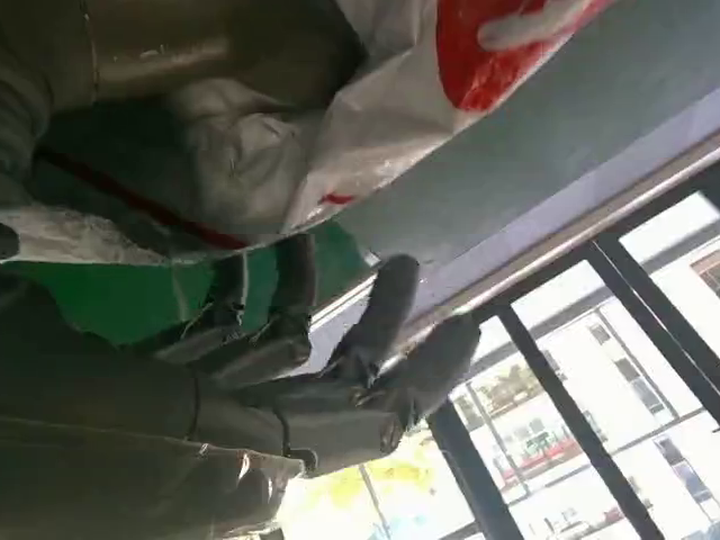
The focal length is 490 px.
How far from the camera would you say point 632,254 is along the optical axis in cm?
252.6

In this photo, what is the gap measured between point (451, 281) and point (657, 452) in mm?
1192

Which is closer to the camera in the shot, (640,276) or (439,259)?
(439,259)

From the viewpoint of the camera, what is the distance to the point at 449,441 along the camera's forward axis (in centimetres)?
260.5

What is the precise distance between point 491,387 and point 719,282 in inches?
47.15

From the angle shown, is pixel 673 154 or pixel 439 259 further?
pixel 673 154

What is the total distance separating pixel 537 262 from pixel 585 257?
0.307 m

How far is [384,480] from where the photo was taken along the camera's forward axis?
2717 mm

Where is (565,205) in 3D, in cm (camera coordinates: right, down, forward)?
(98.2, -30.9, 233.8)

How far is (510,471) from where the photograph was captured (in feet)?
7.927

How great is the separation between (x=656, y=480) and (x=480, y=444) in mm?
784

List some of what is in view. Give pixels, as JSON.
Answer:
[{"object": "parcel", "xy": [384, 100]}]

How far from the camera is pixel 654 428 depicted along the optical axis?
2.205 meters

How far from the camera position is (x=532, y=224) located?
236.2 cm

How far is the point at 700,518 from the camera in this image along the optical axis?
6.566 ft

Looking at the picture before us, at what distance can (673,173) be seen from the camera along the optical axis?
2344 millimetres

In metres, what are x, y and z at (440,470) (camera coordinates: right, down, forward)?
(0.429, 1.074, 2.590)
